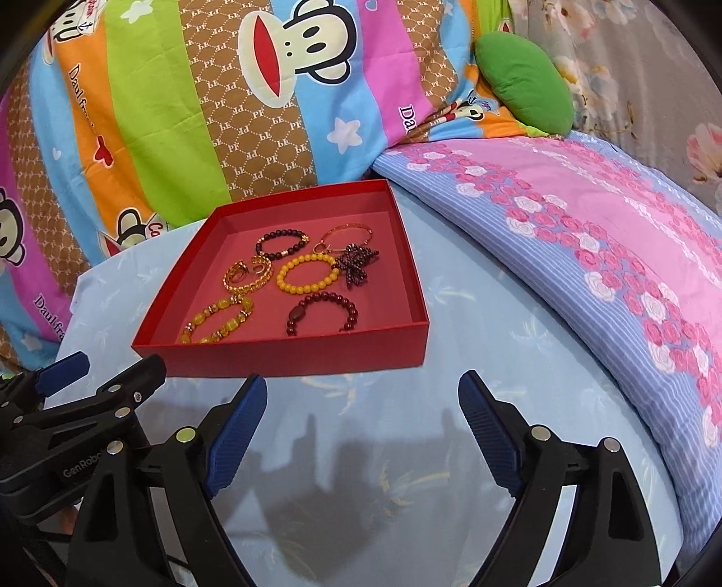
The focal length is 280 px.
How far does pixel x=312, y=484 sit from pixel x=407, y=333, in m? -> Around 0.114 metres.
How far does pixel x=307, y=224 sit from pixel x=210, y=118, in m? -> Around 0.235 metres.
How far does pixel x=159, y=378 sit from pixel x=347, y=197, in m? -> Around 0.301 metres.
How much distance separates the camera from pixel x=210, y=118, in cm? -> Approximately 30.1 centimetres.
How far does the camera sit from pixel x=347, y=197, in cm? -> Roughly 34.4 centimetres from the viewpoint.
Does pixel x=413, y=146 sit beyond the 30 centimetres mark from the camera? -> Yes
